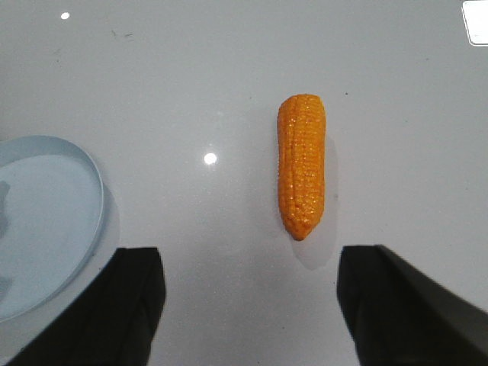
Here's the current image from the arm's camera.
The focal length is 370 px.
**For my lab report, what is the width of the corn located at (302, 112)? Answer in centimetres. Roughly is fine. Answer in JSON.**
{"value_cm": 4}

